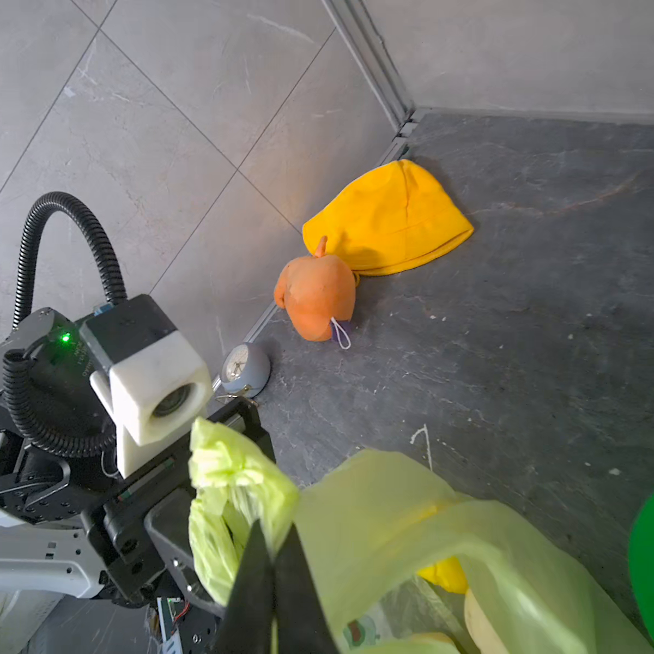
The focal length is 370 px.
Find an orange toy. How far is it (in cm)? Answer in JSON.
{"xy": [315, 291], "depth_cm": 49.0}
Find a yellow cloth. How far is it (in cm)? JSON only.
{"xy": [391, 223], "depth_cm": 54.1}
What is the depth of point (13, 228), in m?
0.524
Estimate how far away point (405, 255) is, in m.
0.512
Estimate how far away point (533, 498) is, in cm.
31.4
